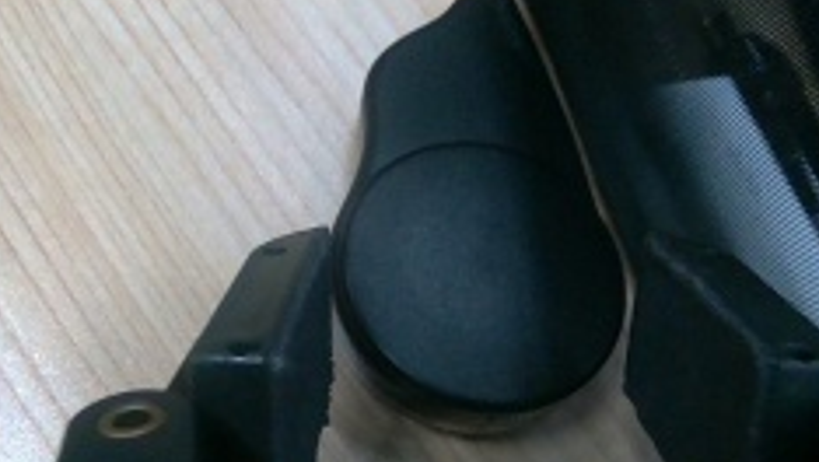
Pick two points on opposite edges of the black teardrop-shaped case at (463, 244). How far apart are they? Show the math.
Real size ≈ 6.5 cm
Endpoints: (389, 50), (528, 413)
Size in pixels = √((528 − 389)² + (413 − 50)²) = 389 px
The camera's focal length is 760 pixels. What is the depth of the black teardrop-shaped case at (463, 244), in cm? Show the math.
Depth = focal length × real size / size in pixels = 760 × 6.5 / 389 = 12.7 cm
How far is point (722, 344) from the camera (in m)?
0.077
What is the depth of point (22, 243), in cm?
12.8
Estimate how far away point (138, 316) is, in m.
0.127
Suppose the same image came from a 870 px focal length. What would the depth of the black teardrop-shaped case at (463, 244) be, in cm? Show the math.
Depth = focal length × real size / size in pixels = 870 × 6.5 / 389 = 14.5 cm
